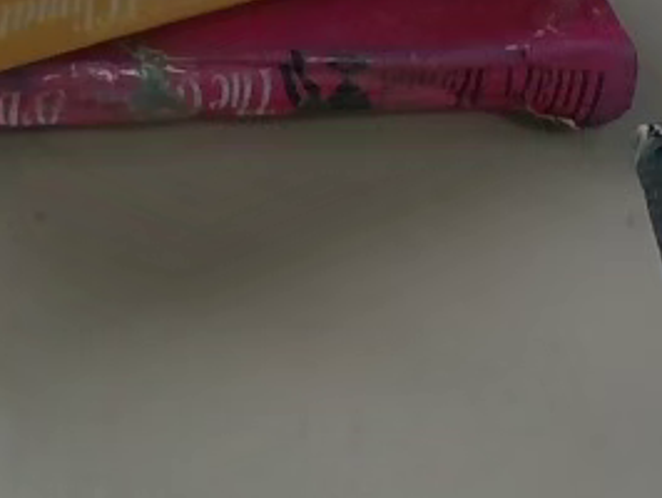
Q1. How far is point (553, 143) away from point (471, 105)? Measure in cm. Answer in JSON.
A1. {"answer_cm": 2.3}

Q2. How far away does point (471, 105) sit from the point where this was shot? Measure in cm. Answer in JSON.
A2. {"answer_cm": 25.9}

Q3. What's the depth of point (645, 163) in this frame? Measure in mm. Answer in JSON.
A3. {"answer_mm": 102}

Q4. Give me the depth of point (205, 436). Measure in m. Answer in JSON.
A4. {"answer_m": 0.182}

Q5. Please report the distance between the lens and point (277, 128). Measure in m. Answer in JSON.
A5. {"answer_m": 0.242}

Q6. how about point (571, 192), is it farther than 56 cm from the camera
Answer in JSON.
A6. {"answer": false}

